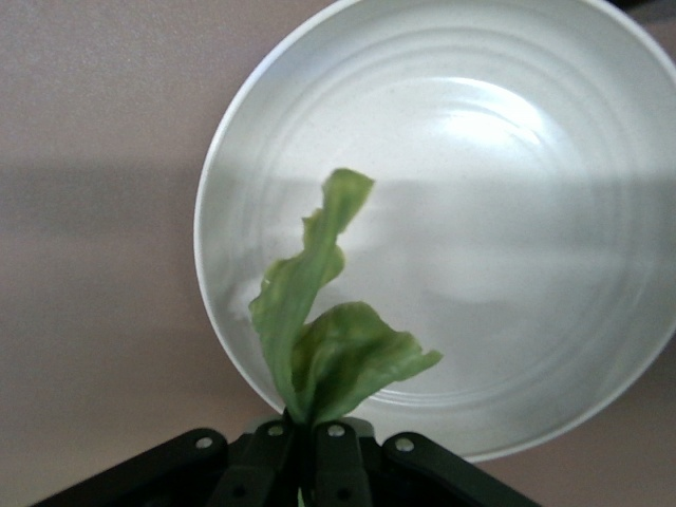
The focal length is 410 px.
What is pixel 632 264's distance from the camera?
0.170 meters

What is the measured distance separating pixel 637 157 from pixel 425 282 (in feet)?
0.309

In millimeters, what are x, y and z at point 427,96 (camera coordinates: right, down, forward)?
(33, -63, 158)

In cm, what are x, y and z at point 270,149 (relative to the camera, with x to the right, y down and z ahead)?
(-2.8, -4.2, 16.0)

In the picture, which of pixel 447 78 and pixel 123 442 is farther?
pixel 123 442

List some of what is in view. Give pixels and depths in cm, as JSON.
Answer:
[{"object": "lettuce", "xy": [317, 327], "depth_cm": 13.1}]

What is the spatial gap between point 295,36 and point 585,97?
0.108 meters

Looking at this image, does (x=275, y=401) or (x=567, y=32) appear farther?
(x=275, y=401)

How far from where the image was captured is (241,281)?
17.3 centimetres

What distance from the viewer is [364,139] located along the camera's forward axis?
16.3 cm

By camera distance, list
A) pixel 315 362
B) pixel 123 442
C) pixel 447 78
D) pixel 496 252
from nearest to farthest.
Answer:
1. pixel 315 362
2. pixel 447 78
3. pixel 496 252
4. pixel 123 442

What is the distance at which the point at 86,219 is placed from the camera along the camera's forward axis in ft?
0.597

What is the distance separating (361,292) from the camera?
0.595ft

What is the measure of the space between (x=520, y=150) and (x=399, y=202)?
0.052 metres

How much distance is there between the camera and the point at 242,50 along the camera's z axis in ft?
0.525

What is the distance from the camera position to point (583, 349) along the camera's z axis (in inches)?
7.22

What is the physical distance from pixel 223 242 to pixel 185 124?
52 mm

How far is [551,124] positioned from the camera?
15.8cm
